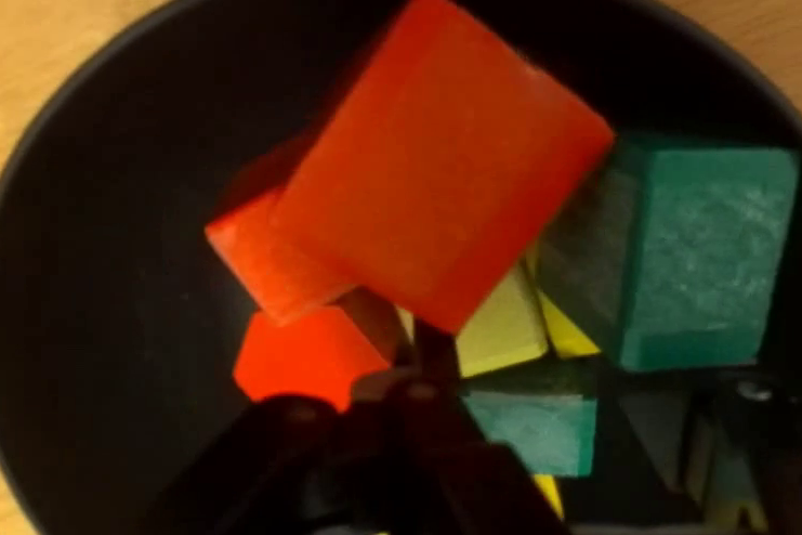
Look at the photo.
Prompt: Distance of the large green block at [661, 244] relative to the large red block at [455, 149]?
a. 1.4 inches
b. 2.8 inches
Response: a

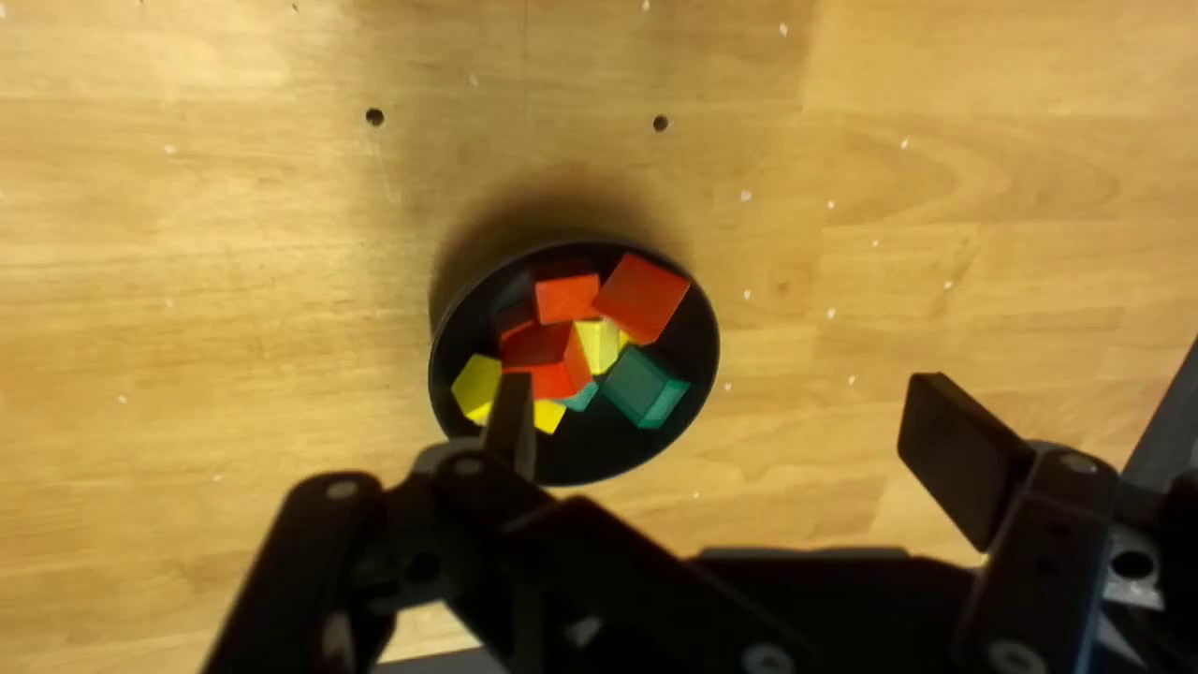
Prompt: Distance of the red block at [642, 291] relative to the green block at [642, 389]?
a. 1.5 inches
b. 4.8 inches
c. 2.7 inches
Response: c

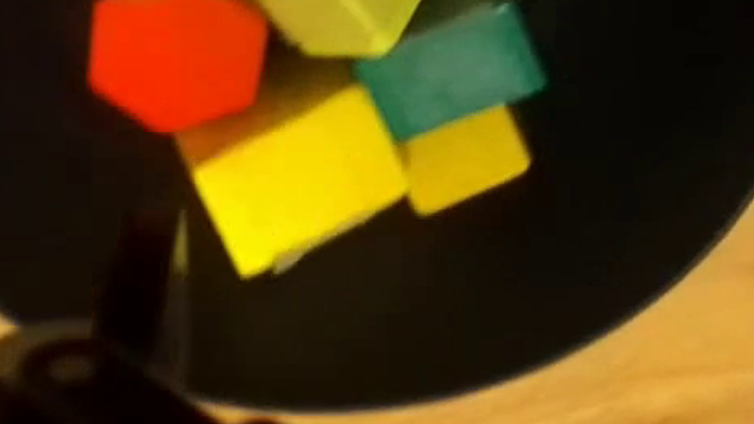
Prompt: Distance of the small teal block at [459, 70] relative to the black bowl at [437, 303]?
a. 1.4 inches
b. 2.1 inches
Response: b

